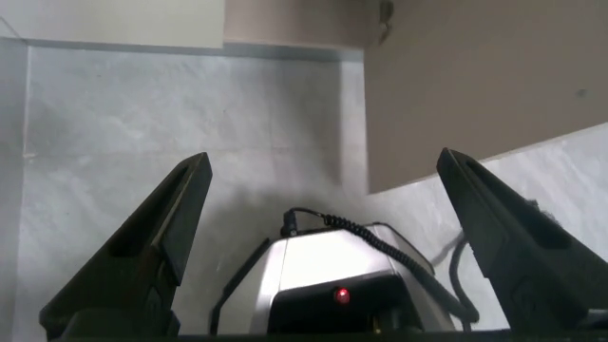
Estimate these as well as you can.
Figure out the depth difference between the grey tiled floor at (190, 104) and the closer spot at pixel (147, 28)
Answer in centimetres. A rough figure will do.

16

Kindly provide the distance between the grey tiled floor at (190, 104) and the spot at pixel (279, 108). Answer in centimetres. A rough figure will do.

24

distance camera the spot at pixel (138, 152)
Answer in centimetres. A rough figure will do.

74

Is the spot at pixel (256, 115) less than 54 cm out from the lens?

No

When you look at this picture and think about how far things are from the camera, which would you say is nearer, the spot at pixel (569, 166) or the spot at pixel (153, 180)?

spot at pixel (153, 180)

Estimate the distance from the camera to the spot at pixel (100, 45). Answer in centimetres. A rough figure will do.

74

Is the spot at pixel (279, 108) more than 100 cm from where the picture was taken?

No

